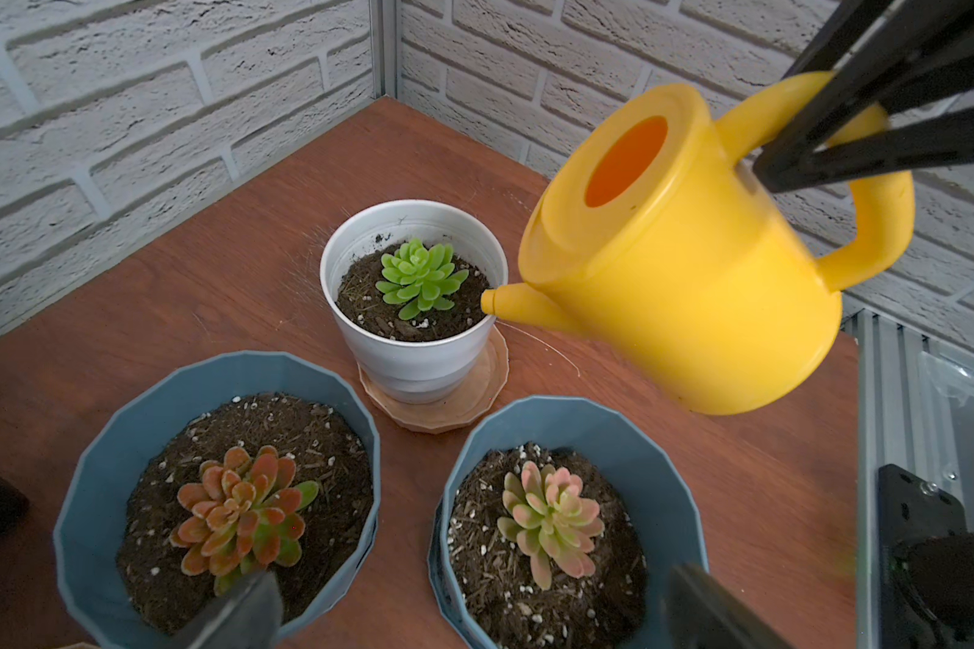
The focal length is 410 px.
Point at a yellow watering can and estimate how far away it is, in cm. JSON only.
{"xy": [665, 263], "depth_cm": 13.5}
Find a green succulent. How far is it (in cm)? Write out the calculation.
Pixel: (421, 273)
Edge pixels: (384, 299), (452, 263)
Size in the image = √((452 − 384)² + (299 − 263)²) = 77 px
Real size ≈ 6.0 cm
Distance from the camera = focal length × real size / size in the image = 410 × 6.0 / 77 = 31.9 cm
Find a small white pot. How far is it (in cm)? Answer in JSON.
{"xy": [417, 372], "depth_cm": 30.1}
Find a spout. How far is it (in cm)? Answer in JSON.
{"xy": [518, 304], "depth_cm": 18.9}
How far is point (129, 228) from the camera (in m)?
0.436
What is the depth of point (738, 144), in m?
0.132
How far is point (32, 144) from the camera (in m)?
0.338
